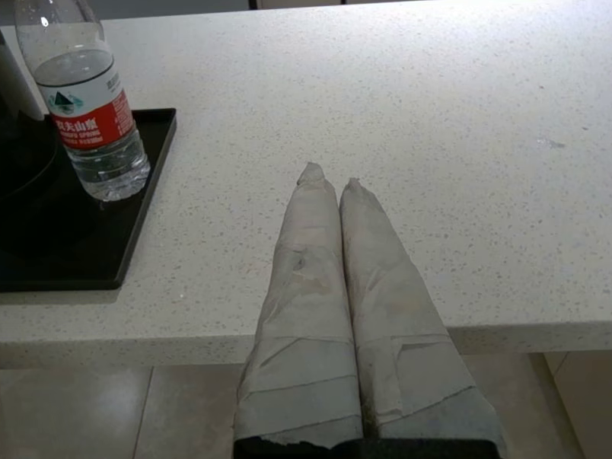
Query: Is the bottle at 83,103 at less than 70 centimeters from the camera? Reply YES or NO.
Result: YES
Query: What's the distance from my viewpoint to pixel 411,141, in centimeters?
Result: 50.0 centimeters
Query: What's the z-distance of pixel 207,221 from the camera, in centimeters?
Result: 43.4 centimeters
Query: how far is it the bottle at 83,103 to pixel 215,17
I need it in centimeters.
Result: 43.4 centimeters
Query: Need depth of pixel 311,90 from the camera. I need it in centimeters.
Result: 58.5 centimeters
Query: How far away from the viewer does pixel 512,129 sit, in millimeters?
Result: 508 millimeters
